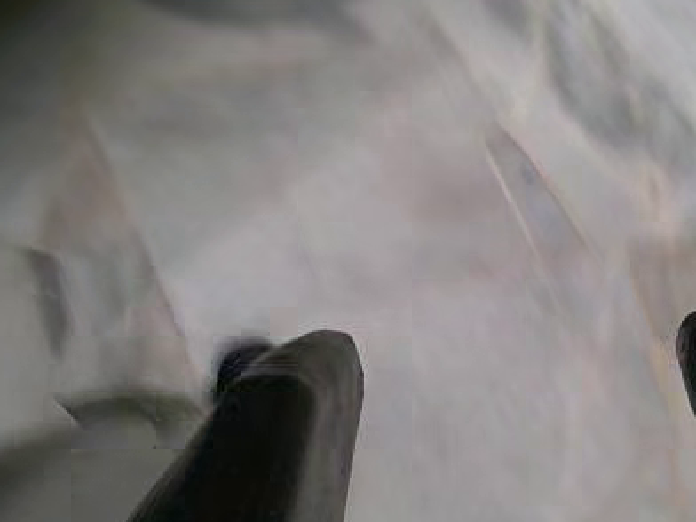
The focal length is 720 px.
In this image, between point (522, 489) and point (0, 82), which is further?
point (0, 82)

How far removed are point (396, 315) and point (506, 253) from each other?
0.377 feet

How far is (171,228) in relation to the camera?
72.8 cm

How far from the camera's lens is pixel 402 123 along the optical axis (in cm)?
67.5

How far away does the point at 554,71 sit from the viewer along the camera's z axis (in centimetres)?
67.2

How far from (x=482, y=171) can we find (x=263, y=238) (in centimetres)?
21.0

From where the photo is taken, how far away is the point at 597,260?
2.104ft

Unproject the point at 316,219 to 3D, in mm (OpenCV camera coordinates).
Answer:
(-27, -38, 666)

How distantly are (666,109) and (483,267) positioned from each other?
0.232 metres

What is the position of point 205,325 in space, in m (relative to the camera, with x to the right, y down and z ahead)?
(-0.128, 0.060, 0.666)

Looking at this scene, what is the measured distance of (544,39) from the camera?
678 mm

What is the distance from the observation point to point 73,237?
796 millimetres

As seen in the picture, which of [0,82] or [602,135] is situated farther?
[0,82]

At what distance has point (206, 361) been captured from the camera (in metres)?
0.653

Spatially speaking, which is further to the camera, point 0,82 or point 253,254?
point 0,82

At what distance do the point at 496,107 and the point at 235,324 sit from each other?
0.313 meters

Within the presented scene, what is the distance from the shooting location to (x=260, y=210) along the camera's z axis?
68.7 cm

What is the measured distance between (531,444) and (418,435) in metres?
0.101

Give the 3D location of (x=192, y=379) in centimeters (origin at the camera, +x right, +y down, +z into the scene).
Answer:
(-13.7, 10.6, 65.3)

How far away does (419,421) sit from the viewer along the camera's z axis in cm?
63.3

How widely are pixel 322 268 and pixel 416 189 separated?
113 mm
